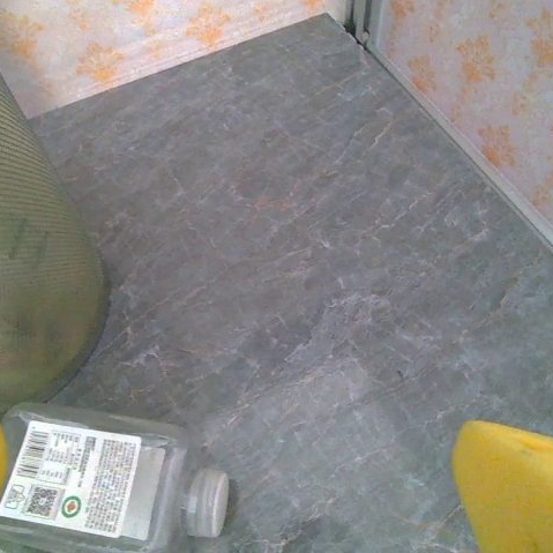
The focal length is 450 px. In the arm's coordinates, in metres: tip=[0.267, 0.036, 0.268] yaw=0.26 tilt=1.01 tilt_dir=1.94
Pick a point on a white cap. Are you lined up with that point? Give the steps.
White cap: at (207, 495)
Spot straight below the gripper: (295, 512)
Gap right in the picture ~ -0.052 m
Gap up in the picture ~ 0.008 m
Picture right, in the arm's axes = (cos(yaw), sin(yaw)) = (cos(0.26), sin(0.26)) = (0.966, 0.257)
Picture up, in the arm's axes = (-sin(yaw), cos(yaw)) = (-0.257, 0.966)
Move = gap right * picture right + gap up * picture up = -0.052 * (0.966, 0.257) + 0.008 * (-0.257, 0.966) = (-0.052, -0.006) m
Target = tip + move = (0.267, 0.036) + (-0.052, -0.006) = (0.215, 0.030) m
Length of the move = sqrt((-0.052)**2 + (-0.006)**2) = 0.052 m
Lined up (within 0.02 m)? 0.052 >= 0.02, so no
